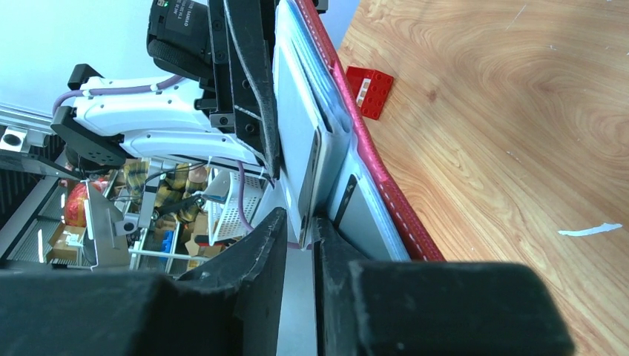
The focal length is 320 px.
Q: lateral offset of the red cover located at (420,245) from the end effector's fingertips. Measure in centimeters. 3.4 cm right
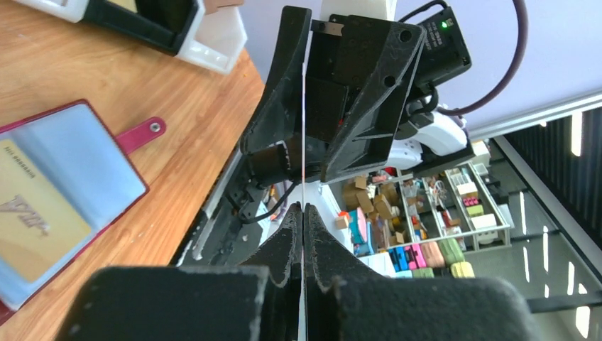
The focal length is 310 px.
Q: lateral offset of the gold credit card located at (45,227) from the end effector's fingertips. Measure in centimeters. 18.3 cm left
